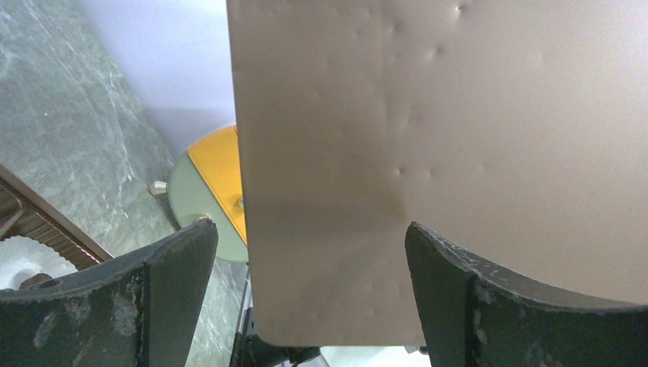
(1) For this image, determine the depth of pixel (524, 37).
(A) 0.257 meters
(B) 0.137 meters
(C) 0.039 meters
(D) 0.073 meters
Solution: B
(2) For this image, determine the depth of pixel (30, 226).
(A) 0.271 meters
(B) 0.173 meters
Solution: A
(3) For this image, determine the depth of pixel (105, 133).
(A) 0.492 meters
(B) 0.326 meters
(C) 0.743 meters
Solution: A
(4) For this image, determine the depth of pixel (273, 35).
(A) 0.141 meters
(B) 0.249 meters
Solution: A
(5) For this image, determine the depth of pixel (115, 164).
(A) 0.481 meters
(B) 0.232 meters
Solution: A
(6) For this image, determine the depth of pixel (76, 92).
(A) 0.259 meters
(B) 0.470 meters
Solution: B
